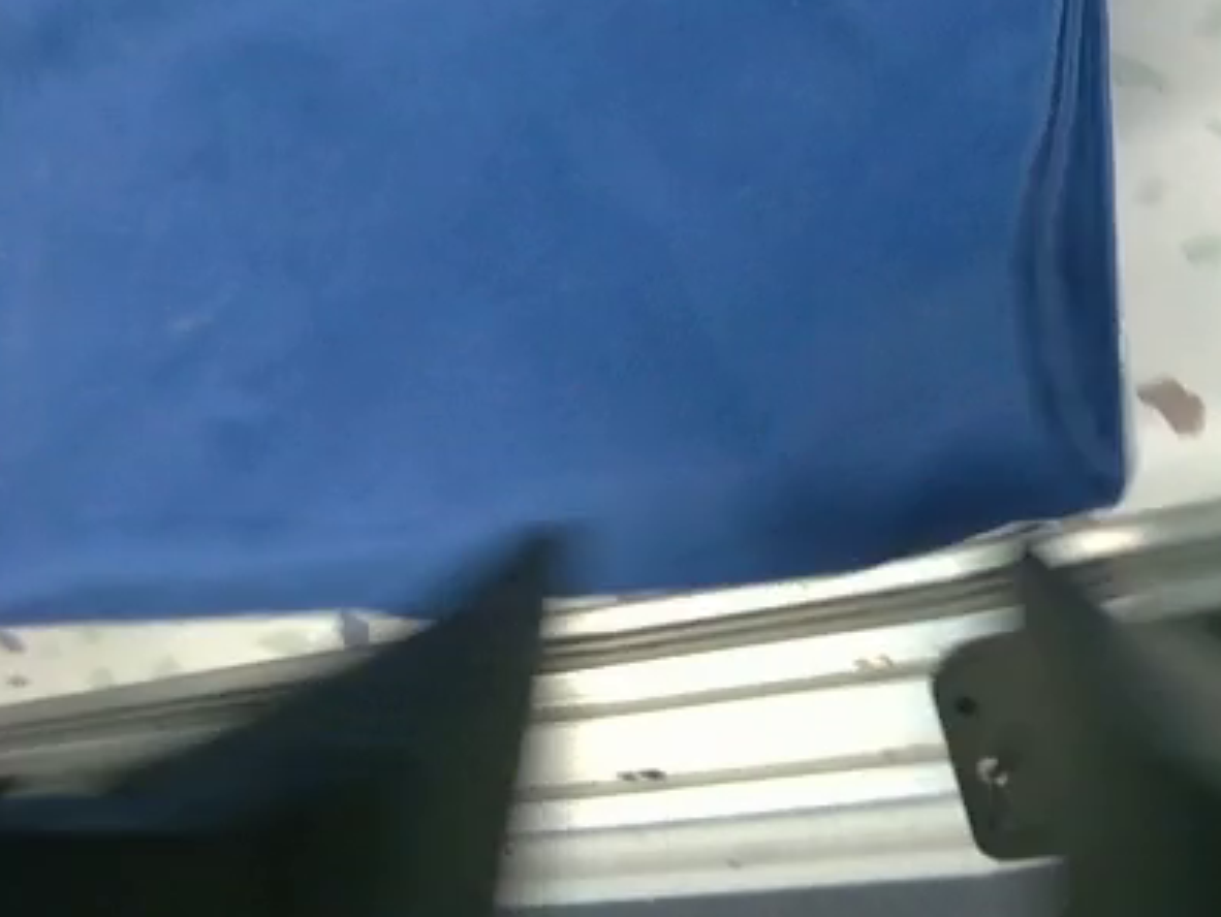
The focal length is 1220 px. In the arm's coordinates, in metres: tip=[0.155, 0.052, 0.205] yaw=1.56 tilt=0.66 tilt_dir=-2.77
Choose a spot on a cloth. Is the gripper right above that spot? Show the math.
Cloth: pixel (398, 103)
Where the gripper would land: (977, 295)
Error right in the image ≈ -0.165 m
Error up in the image ≈ 0.046 m
Image right, in the arm's axes = (cos(yaw), sin(yaw)) = (cos(1.56), sin(1.56)) = (0.011, 1.000)
Image up, in the arm's axes = (-sin(yaw), cos(yaw)) = (-1.000, 0.011)
Move = error right × image right + error up × image up = -0.165 × (0.011, 1.000) + 0.046 × (-1.000, 0.011) = (-0.048, -0.164) m
New position = tip + move = (0.155, 0.052) + (-0.048, -0.164) = (0.107, -0.112) m
Distance to move = √((-0.048)² + (-0.164)²) = 0.171 m
Lined up (within 0.02 m)? 0.171 ≥ 0.02, so no
